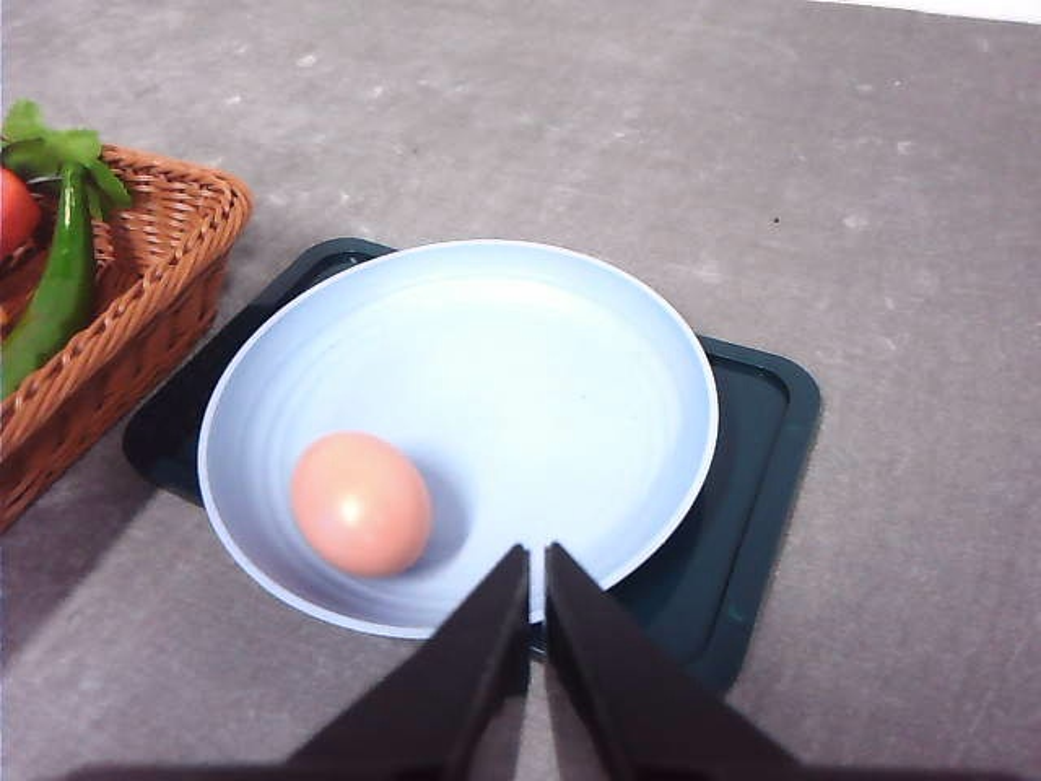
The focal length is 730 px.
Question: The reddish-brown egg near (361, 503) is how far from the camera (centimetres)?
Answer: The reddish-brown egg near (361, 503) sits about 24.1 centimetres away.

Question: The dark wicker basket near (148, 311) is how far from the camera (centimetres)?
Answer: The dark wicker basket near (148, 311) sits about 29.0 centimetres away.

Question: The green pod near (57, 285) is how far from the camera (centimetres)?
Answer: The green pod near (57, 285) sits about 32.9 centimetres away.

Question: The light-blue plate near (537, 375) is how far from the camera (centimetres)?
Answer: The light-blue plate near (537, 375) sits about 32.3 centimetres away.

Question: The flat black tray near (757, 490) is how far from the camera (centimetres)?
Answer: The flat black tray near (757, 490) sits about 28.3 centimetres away.

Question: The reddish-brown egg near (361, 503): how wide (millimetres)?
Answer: Looks like 55 millimetres.

